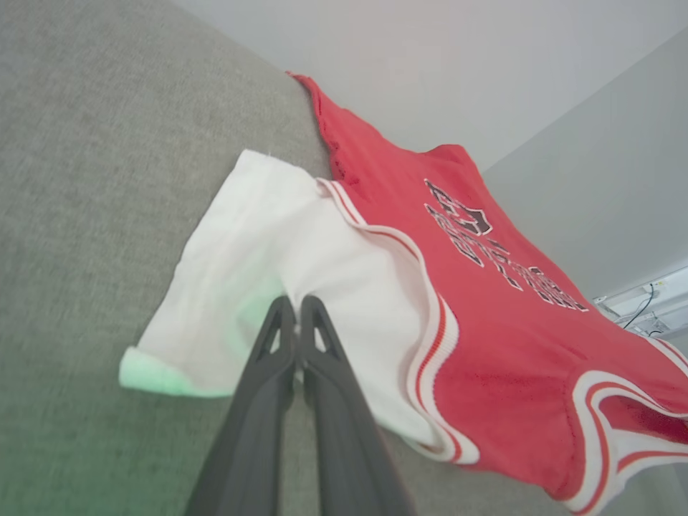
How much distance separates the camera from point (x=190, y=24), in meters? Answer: 0.237 m
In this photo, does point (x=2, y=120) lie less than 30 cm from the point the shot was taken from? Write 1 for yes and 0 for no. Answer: 1
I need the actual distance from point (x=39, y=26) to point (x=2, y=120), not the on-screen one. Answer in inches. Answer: 2.9 in
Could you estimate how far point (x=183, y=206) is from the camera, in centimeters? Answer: 15.3 cm
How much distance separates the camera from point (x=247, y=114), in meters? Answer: 0.220 m
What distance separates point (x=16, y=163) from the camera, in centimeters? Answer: 11.5 cm
